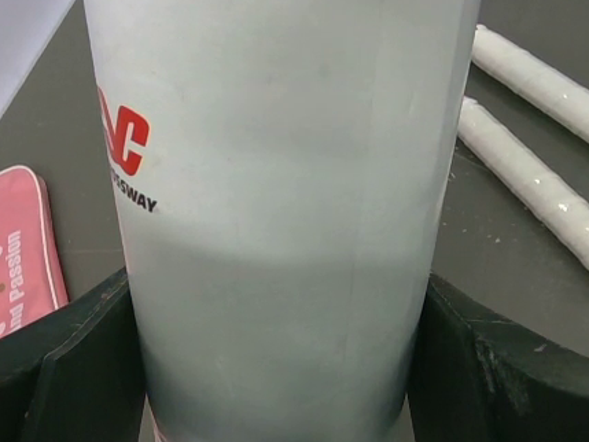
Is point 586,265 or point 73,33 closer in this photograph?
point 586,265

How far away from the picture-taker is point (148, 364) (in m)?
0.113

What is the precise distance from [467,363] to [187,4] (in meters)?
0.070

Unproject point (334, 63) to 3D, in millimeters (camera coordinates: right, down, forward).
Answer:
(5, -19, 65)

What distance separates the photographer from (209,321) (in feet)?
0.292

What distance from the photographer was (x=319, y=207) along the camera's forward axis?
76 mm

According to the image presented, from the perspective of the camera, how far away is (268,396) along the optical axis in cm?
9.6

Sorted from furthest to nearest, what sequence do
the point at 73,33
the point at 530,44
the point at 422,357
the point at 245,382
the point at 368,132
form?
the point at 73,33, the point at 530,44, the point at 422,357, the point at 245,382, the point at 368,132

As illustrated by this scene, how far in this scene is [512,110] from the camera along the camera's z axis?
0.383 m

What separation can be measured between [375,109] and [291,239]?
0.022m

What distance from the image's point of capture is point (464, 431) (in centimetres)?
9.3

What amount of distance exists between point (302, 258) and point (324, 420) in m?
0.038

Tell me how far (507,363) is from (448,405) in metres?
0.026

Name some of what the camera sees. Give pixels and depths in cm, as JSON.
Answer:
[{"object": "white handles", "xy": [556, 199], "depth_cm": 33.3}, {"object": "white shuttlecock tube", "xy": [279, 78], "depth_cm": 6.6}]

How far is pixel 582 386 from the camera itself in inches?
2.55

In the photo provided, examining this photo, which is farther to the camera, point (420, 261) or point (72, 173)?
point (72, 173)

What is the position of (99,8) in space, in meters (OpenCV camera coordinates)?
(-0.027, -0.029, 0.071)

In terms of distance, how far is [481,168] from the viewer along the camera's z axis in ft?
1.242
